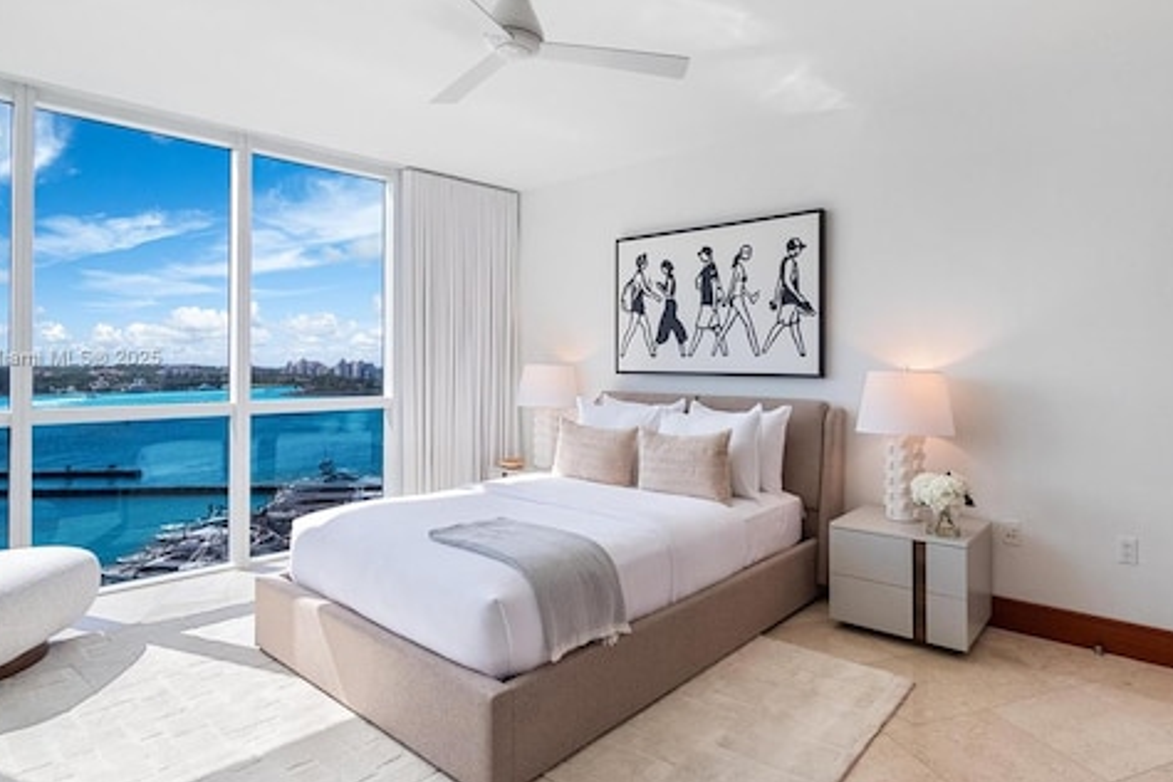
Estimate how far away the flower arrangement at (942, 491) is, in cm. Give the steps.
Endpoints: (910, 492), (967, 492)
Real span ≈ 25.1 cm
Span in the image = 967 − 910 = 57 px
Focal length ≈ 690 px
Depth = focal length × real span / span in the image = 690 × 25.1 / 57 = 303.8 cm
